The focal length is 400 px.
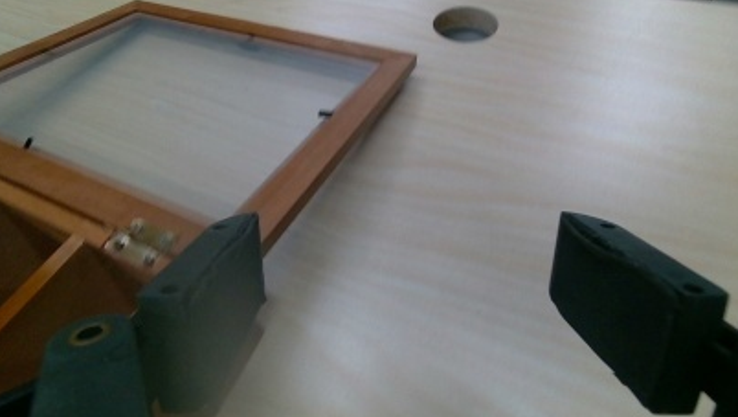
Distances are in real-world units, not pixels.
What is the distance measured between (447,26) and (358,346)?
10.12 inches

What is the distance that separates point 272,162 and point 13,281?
140 mm

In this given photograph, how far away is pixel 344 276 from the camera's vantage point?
0.20 metres

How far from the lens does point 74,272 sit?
0.505 feet

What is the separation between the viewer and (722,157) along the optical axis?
21.6 centimetres

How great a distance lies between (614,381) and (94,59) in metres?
0.41

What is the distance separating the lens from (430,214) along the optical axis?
0.691 ft

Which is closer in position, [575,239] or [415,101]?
[575,239]

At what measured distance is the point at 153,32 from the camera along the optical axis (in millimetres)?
338

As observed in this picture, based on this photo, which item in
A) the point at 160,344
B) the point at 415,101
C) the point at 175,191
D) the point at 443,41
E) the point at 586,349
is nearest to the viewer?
the point at 160,344

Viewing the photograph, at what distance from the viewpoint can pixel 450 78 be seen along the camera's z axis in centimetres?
27.3

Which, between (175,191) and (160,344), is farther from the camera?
(175,191)

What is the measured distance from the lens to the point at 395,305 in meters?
0.18

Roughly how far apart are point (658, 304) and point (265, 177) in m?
0.21

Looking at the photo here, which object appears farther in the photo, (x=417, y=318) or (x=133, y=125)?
(x=133, y=125)

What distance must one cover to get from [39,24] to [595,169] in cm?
46.8

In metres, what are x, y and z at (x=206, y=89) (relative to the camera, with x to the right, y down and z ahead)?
(-0.117, -0.086, 0.287)

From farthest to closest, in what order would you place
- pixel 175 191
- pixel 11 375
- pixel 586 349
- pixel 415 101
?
pixel 415 101 > pixel 175 191 > pixel 586 349 > pixel 11 375

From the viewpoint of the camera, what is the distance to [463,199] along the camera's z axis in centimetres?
21.5

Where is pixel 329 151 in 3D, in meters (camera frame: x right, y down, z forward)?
(-0.020, -0.029, 0.201)

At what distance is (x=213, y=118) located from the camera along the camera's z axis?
0.27 metres

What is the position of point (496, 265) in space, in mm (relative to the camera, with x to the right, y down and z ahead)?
(61, 27, 191)

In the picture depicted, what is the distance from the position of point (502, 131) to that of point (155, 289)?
0.711 ft
